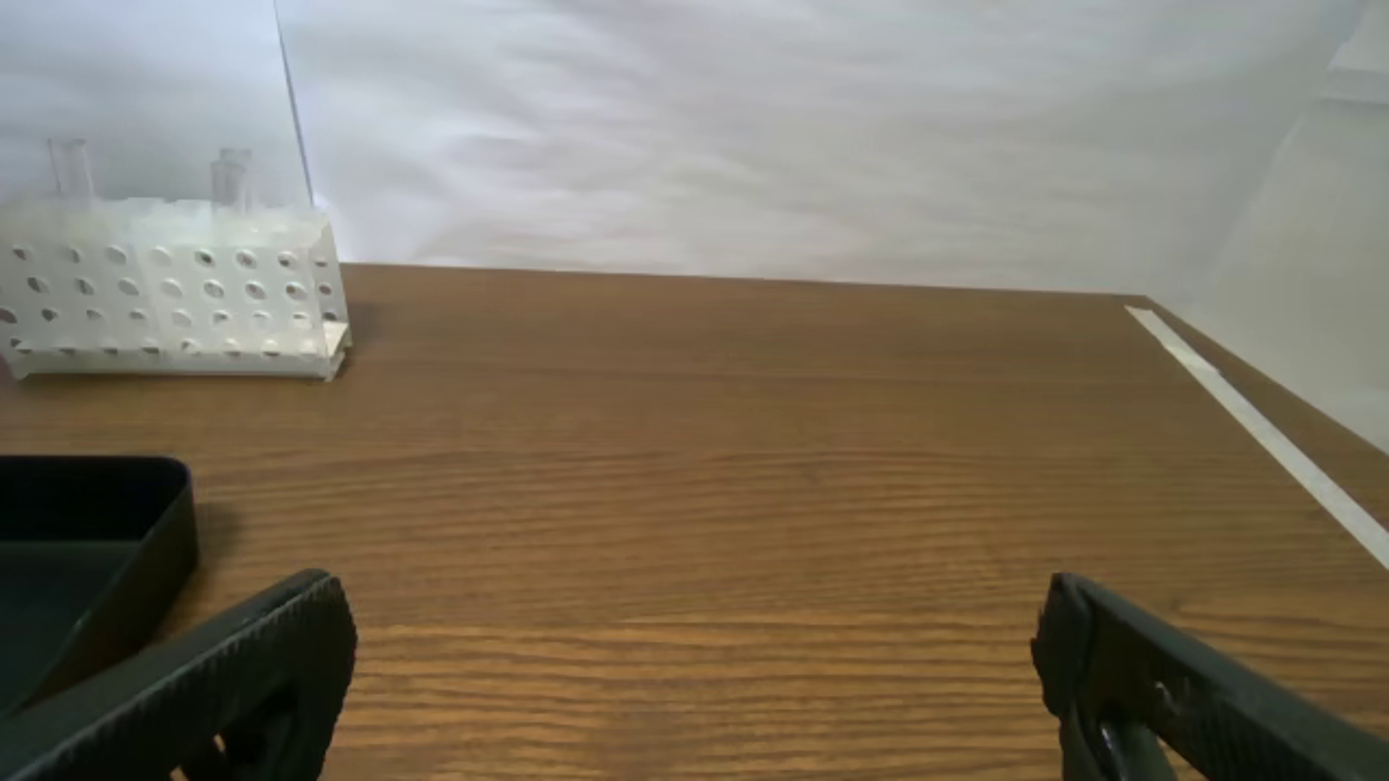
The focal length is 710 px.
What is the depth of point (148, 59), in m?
0.50
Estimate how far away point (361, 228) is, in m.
0.58
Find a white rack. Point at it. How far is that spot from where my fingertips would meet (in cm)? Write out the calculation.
Where the fingertips would meet: at (693, 615), depth ≈ 9.9 cm
White rack: at (176, 293), depth ≈ 41.3 cm
Forward = object depth - fingertip depth = 41.3 - 9.9 = 31.4 cm
Right of the fingertips ≈ -30.2 cm
Down from the fingertips ≈ -9.1 cm
Distance = √(forward² + right² + down²) = √(31.4² + (-30.2)² + (-9.1)²) = 44.5 cm
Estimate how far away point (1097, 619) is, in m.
0.09
